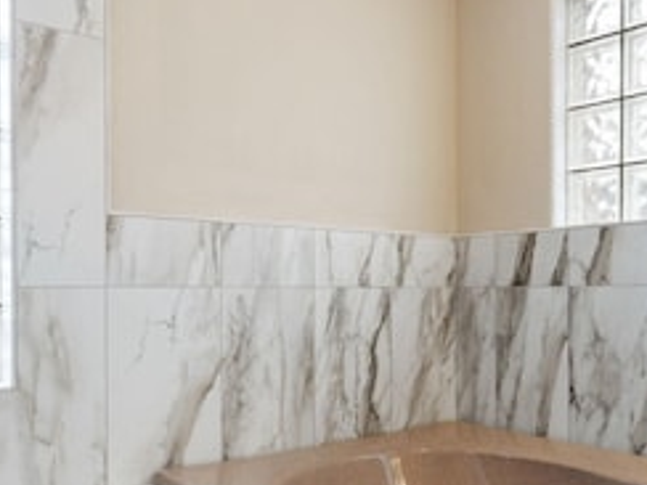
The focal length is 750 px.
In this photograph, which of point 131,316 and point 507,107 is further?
point 507,107

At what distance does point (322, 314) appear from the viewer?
2.27 m

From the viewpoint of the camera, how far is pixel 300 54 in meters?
2.39

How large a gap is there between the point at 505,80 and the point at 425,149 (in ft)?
1.17

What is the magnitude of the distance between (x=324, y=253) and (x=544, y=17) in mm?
1052

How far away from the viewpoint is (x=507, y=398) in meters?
2.35

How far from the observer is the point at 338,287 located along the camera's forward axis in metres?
2.31

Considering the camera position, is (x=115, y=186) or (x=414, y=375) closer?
(x=115, y=186)

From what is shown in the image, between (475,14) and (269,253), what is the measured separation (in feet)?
3.92

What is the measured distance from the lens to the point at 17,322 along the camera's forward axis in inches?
70.7

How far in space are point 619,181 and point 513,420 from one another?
2.72ft

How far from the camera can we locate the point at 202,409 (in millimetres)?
2033

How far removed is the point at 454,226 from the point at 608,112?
2.19 feet

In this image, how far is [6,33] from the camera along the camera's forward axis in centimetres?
189

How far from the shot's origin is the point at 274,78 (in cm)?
232

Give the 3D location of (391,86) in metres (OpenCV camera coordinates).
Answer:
(0.25, -0.52, 2.58)

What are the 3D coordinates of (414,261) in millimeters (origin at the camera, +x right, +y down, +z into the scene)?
(319, 67, 2493)

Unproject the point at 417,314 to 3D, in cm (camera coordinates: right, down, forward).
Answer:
(33, 24, 247)

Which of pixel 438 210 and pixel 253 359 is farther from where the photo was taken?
pixel 438 210

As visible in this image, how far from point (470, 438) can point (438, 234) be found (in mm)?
732

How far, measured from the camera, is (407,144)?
260 cm
